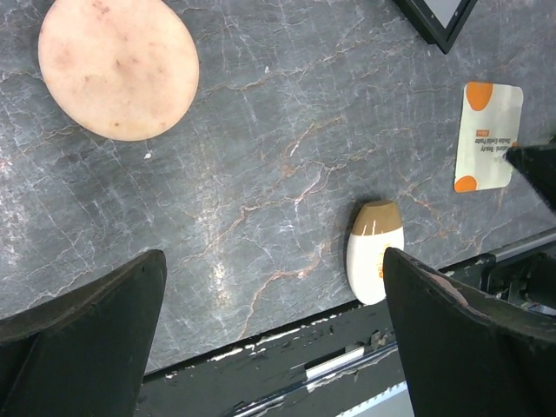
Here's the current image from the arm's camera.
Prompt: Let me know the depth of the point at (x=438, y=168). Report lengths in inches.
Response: Roughly 15.0 in.

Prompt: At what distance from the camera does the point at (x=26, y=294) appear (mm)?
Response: 232 mm or so.

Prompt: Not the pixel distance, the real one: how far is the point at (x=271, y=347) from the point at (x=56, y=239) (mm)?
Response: Best guess: 193 mm.

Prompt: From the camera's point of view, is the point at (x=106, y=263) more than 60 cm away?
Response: no

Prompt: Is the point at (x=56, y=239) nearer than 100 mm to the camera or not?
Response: no

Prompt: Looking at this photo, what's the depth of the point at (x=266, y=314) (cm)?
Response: 31.9 cm from the camera.

